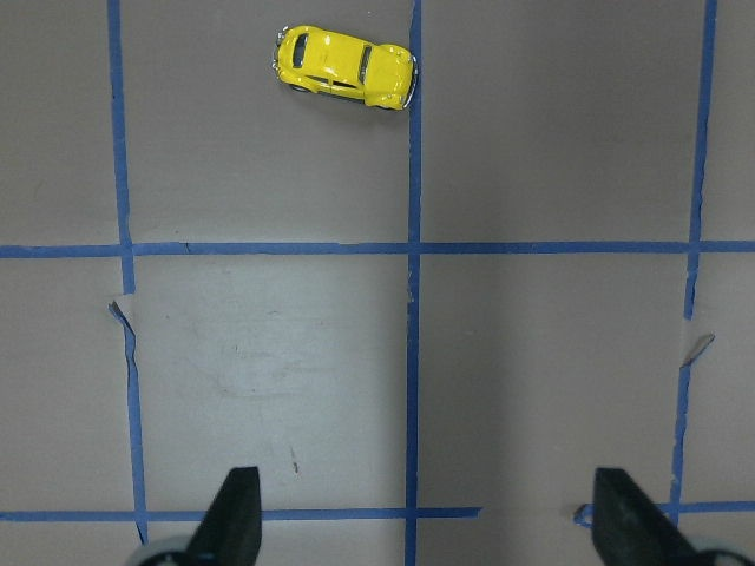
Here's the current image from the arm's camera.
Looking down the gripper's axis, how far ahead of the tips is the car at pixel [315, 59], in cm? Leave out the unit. 28.0
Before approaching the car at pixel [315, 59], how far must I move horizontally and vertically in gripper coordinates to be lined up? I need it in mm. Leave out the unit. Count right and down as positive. [-62, -202]
